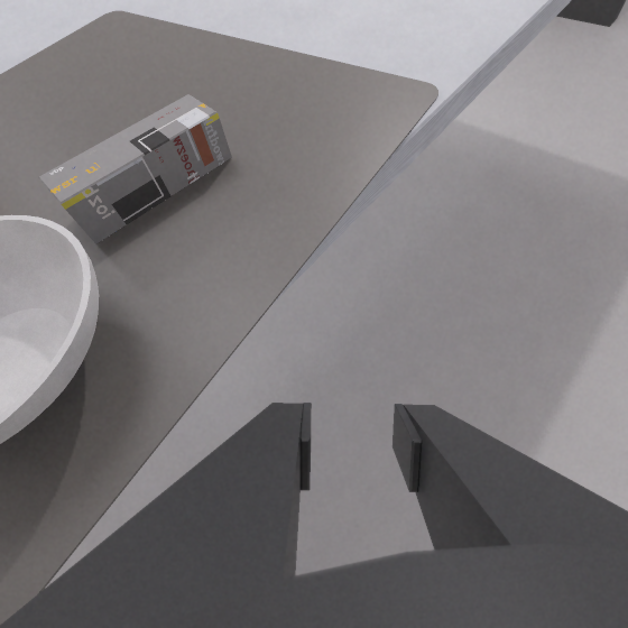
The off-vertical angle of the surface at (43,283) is 49°.
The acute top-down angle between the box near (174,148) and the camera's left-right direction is 43°.
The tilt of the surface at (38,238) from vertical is 24°.
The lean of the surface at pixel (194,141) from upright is 0°.
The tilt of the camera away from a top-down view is 31°.
